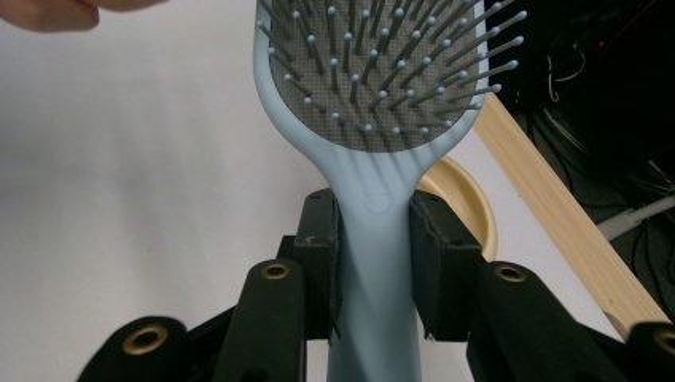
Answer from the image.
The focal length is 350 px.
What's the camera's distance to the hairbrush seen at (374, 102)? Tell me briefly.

It's roughly 9.4 centimetres from the lens.

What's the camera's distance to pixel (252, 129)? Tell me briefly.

It's roughly 30.7 centimetres from the lens.

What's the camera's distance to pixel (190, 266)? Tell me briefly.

It's roughly 23.7 centimetres from the lens.

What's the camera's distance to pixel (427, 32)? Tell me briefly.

It's roughly 9.3 centimetres from the lens.

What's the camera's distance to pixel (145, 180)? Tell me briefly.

It's roughly 26.0 centimetres from the lens.

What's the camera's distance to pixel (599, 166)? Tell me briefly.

It's roughly 134.6 centimetres from the lens.

